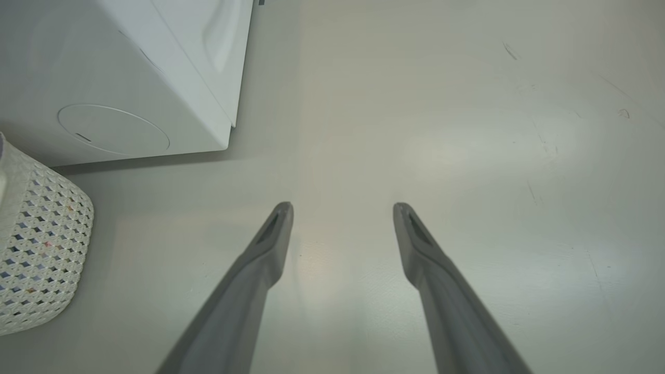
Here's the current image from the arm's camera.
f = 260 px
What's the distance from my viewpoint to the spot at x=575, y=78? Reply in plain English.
399mm or so.
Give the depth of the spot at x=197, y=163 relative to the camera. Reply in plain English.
Looks like 379mm.
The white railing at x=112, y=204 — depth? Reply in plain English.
I can't find the white railing in this picture.
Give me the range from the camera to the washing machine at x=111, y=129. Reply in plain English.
Estimated at 288mm.
